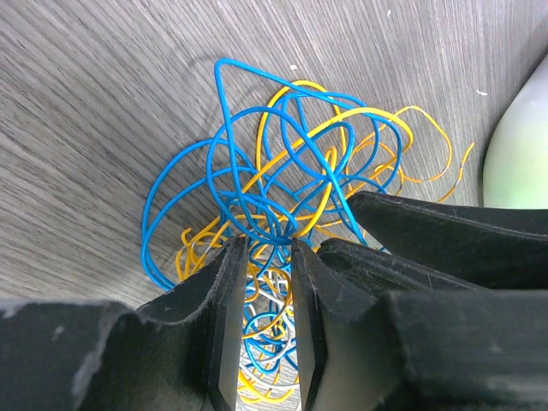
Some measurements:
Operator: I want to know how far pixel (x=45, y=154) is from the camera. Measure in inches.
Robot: approximately 4.1 in
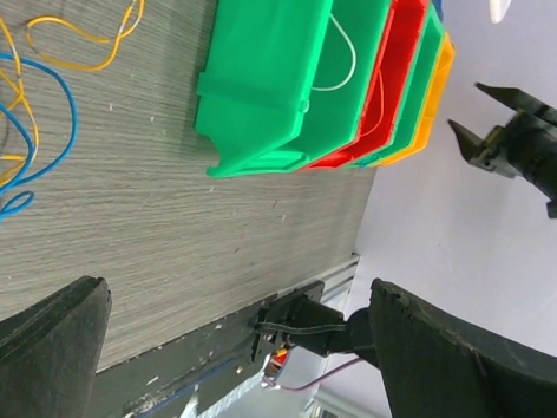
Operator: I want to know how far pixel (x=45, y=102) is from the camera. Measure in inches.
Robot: approximately 8.2 in
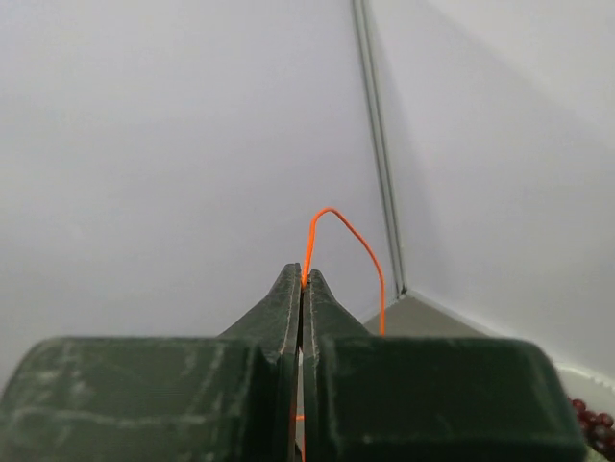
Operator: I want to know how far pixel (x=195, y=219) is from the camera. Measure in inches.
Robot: approximately 32.0 in
